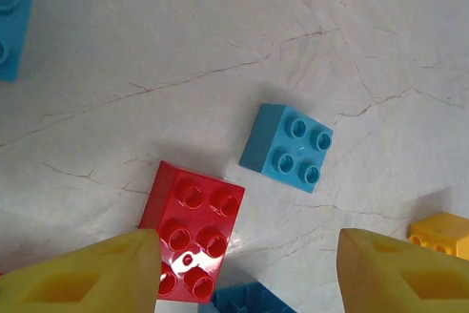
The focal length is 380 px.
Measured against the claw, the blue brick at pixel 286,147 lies right.
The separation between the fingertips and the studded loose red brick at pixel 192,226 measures 0.054 metres.
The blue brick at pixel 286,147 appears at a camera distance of 0.164 metres.
